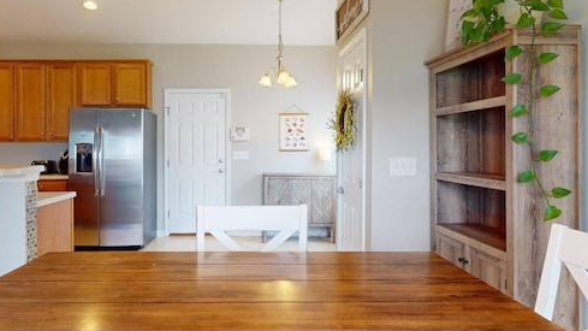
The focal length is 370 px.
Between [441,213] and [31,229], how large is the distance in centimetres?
247

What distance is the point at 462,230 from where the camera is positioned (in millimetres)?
2216

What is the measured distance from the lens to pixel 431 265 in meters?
1.29

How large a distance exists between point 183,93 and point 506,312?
4.42 metres

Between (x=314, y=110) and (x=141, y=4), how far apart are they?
2453mm

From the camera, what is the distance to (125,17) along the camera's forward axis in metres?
3.99

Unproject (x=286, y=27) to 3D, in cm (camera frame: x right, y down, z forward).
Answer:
(-10, -168, 441)

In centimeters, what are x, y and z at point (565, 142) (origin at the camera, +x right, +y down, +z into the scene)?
(119, -11, 176)

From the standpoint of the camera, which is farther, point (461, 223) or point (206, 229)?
point (461, 223)

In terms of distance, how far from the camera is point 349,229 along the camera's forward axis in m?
2.98

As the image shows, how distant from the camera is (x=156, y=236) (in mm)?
4750

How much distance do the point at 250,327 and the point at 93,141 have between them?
3802 millimetres

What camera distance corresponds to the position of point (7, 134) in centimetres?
416

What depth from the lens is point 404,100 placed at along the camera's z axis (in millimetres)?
2363

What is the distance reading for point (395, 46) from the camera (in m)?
2.33

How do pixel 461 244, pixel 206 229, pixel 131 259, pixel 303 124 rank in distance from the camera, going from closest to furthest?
1. pixel 131 259
2. pixel 206 229
3. pixel 461 244
4. pixel 303 124

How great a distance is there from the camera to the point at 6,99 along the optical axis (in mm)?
4136

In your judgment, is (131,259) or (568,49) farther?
(568,49)

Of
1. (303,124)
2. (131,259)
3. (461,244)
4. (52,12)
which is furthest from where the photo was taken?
(303,124)

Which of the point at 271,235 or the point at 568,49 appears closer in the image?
the point at 568,49

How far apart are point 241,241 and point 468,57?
3.55 m

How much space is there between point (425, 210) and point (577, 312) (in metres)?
0.85

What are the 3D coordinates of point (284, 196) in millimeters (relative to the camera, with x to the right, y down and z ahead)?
(-132, 378, 4573)
